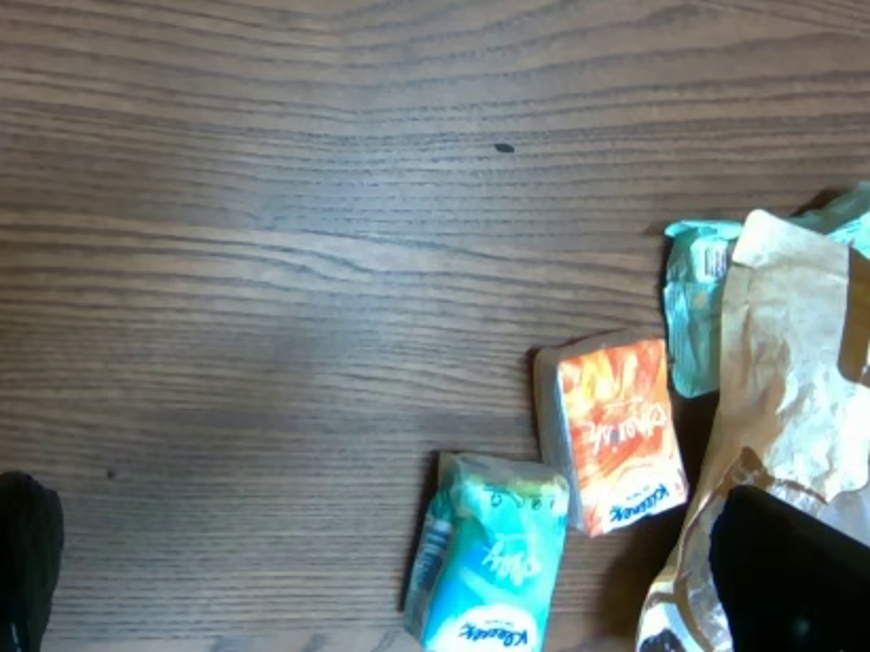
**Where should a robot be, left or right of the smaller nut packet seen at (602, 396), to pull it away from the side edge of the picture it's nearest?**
Left

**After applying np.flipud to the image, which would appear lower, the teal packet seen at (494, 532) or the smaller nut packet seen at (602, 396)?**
The smaller nut packet

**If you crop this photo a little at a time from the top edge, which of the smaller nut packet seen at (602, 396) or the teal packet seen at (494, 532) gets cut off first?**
The smaller nut packet

